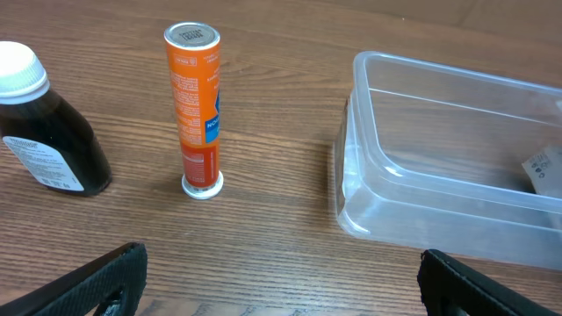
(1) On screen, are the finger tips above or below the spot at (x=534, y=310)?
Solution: The finger tips appear above the spot at (x=534, y=310) in the camera image.
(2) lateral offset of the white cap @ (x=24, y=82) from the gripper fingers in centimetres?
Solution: Roughly 13.6 centimetres to the left for the white cap @ (x=24, y=82).
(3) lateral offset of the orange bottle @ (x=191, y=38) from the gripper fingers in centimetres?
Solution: Roughly 4.4 centimetres to the left for the orange bottle @ (x=191, y=38).
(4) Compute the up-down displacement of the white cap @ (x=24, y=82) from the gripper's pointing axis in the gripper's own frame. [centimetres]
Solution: 4.3 centimetres up relative to the gripper axis.
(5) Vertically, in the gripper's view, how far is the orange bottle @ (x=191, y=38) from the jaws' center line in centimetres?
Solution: Looks like 6.4 centimetres up.
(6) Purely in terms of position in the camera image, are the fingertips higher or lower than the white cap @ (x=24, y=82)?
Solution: In the camera image, the fingertips appear lower than the white cap @ (x=24, y=82).
